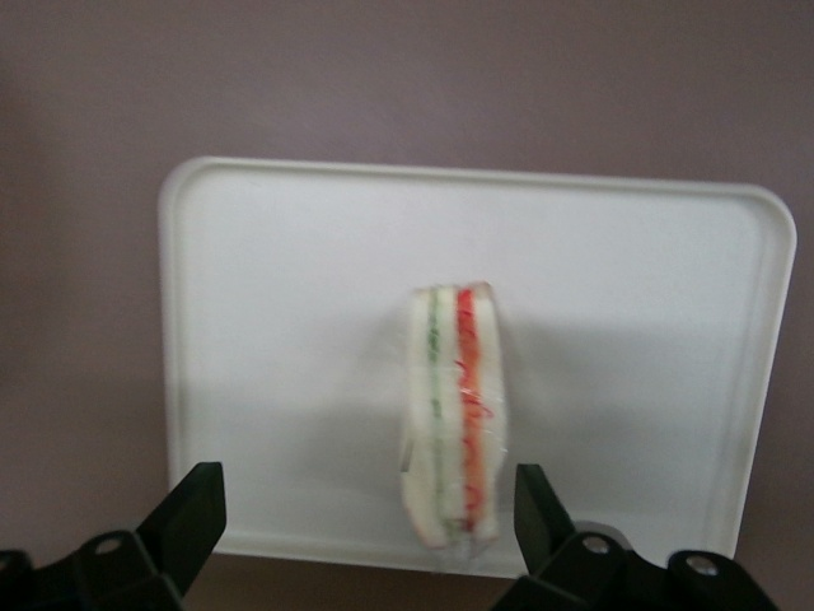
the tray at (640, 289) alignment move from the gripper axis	Right 15 centimetres / up 4 centimetres
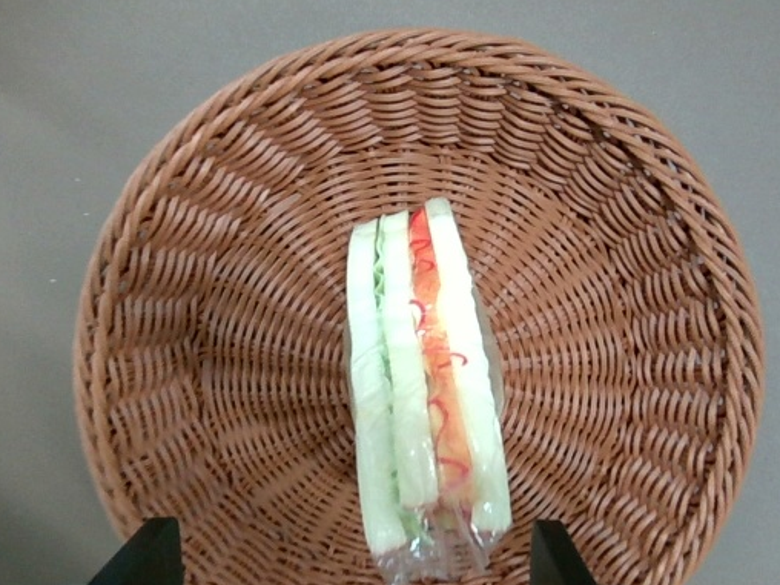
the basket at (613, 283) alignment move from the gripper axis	Right 11 centimetres / up 6 centimetres
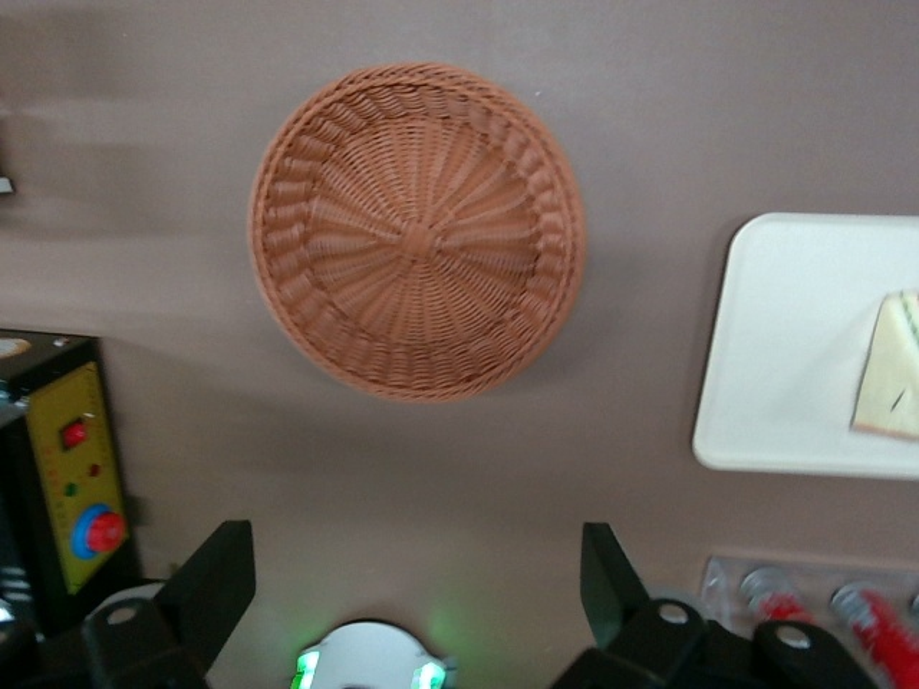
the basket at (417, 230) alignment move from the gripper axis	Left 3 centimetres / up 10 centimetres
